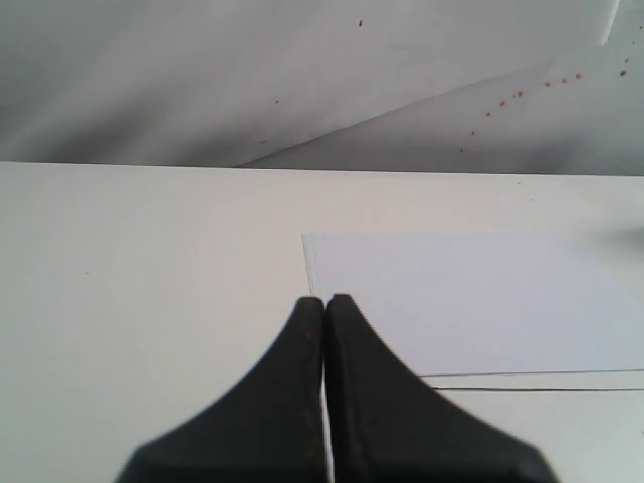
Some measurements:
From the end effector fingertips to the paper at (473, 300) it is 37.6 centimetres.
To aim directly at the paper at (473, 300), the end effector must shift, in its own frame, down.
